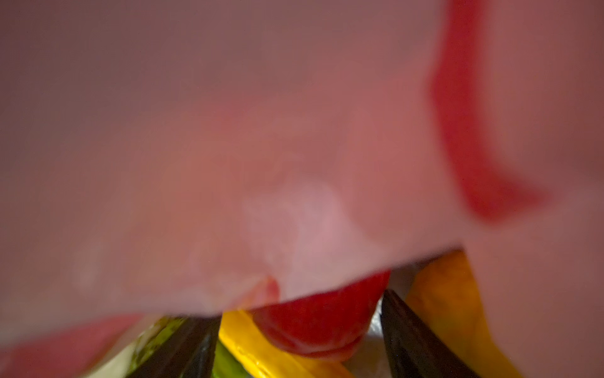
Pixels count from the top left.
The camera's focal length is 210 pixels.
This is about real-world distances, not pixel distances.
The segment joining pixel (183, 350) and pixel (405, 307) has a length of 0.078 metres.
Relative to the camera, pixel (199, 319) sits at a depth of 0.078 metres.
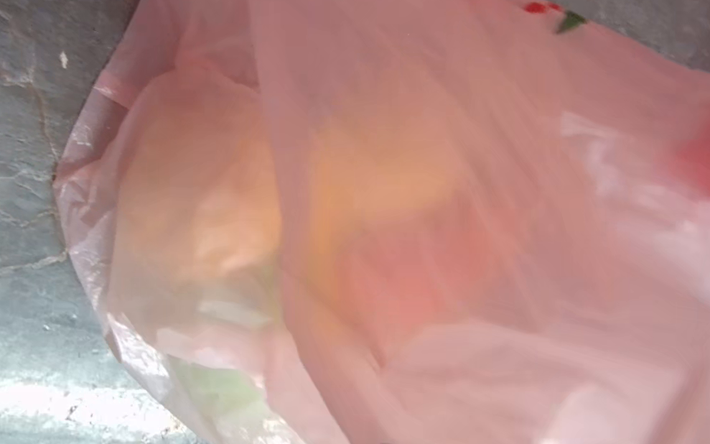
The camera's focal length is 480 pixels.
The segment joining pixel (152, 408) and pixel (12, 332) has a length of 0.080 metres.
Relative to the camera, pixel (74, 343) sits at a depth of 0.198 metres.
